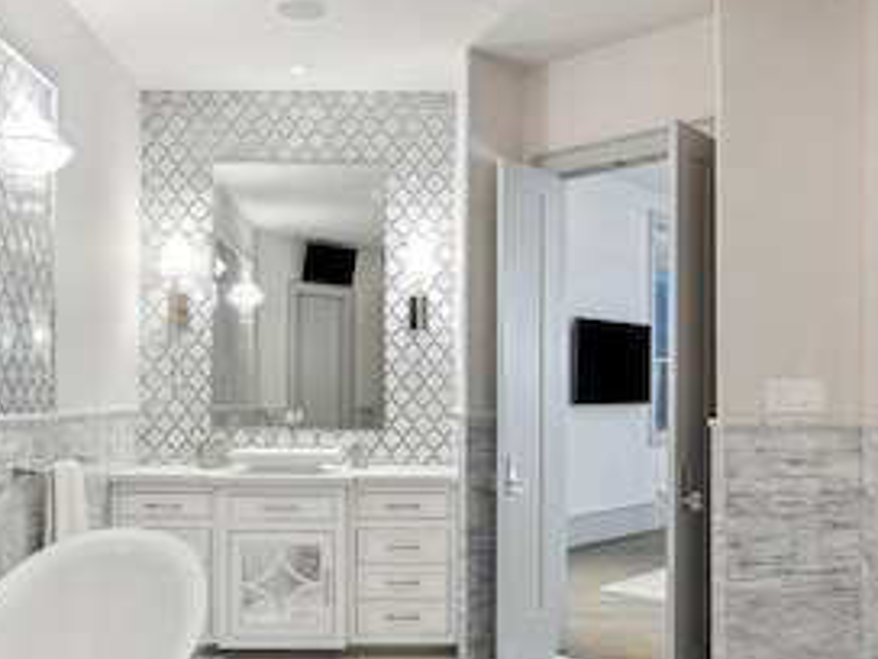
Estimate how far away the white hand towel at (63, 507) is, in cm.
329.9
